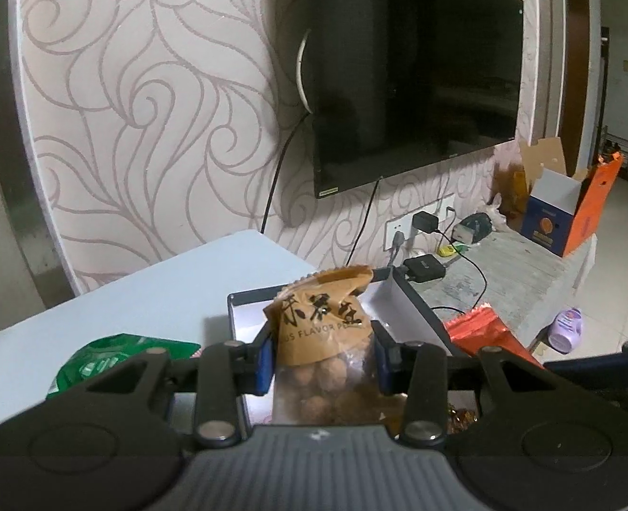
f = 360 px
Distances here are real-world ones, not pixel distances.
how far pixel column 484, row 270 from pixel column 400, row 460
110.3cm
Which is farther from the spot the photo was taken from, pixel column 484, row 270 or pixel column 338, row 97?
pixel column 484, row 270
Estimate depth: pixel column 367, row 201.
84.1cm
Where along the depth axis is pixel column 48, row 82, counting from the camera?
34.6cm
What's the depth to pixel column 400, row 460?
5.1cm
